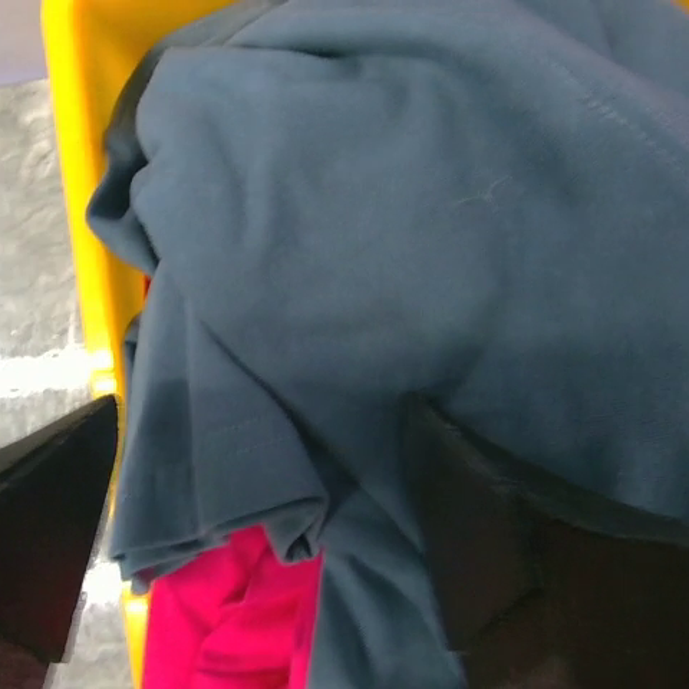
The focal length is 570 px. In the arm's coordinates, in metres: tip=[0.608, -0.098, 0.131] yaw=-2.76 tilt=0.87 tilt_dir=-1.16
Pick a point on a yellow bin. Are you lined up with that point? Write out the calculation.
Yellow bin: pixel (98, 39)
Going straight down, the gripper lands at: (260, 411)
Offset right in the image ≈ -0.062 m
Offset up in the image ≈ 0.126 m
Image right, in the arm's axes = (cos(yaw), sin(yaw)) = (cos(-2.76), sin(-2.76)) = (-0.928, -0.372)
Image up, in the arm's axes = (-sin(yaw), cos(yaw)) = (0.372, -0.928)
Move = offset right × image right + offset up × image up = -0.062 × (-0.928, -0.372) + 0.126 × (0.372, -0.928) = (0.104, -0.094) m
Goal = tip + move = (0.608, -0.098) + (0.104, -0.094) = (0.712, -0.192) m
Distance to move = √(0.104² + (-0.094)²) = 0.140 m
Lined up (within 0.02 m)? 0.140 ≥ 0.02, so no
